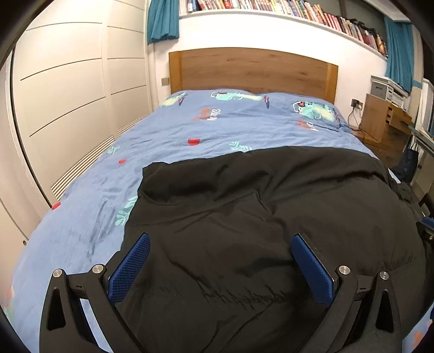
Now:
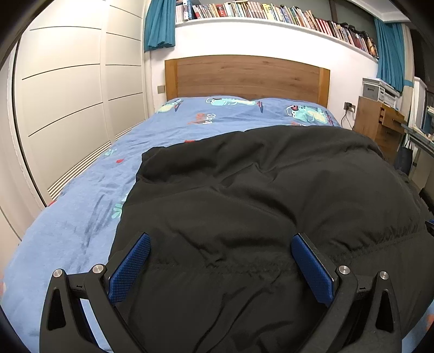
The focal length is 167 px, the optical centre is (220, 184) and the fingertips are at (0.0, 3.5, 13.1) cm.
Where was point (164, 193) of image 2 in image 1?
[165, 217]
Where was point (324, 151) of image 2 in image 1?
[327, 179]
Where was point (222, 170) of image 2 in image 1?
[222, 195]
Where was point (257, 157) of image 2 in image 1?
[259, 185]
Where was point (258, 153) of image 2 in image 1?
[259, 180]
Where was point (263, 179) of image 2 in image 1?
[263, 212]
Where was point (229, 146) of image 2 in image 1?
[231, 169]
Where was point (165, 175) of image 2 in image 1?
[166, 195]
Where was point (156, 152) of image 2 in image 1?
[157, 169]
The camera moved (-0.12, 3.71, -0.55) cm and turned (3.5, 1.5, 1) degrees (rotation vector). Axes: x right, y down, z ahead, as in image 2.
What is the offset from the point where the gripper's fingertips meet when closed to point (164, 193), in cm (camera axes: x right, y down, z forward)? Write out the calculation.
In image 1: (165, 217)
Lens distortion: small
With the camera's turn undone = (165, 217) rotated by (-3.5, -1.5, -1) degrees = (160, 229)
Shift in y = 229 - 193 = 36 px
Pixels from centre = 229 - 184 = 45 px
Depth = (focal length * move down - pixels from centre * move ahead) / shift = (167 * 3.71 - 45 * (-0.55)) / 36 = (619.57 - (-24.75)) / 36 = 644.32 / 36 = 17.9 cm
Right of the camera ≈ -6.3 cm
Down from the camera ≈ 1.1 cm
From the fingertips = (right, down, depth) - fingertips = (-6.3, 1.1, 17.9) - (0.0, 3.5, 13.1) = (-6.3, -2.4, 4.8) cm
Between the fingers? no
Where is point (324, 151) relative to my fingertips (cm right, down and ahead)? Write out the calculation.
In image 1: (327, 179)
Lens distortion: too large to triangulate
Depth by eye ≈ 16.4 cm
Right of the camera ≈ 11.9 cm
Down from the camera ≈ -3.8 cm
From the fingertips = (right, down, depth) - fingertips = (11.9, -3.8, 16.4) - (0.0, 3.5, 13.1) = (11.9, -7.3, 3.3) cm
Between the fingers? no
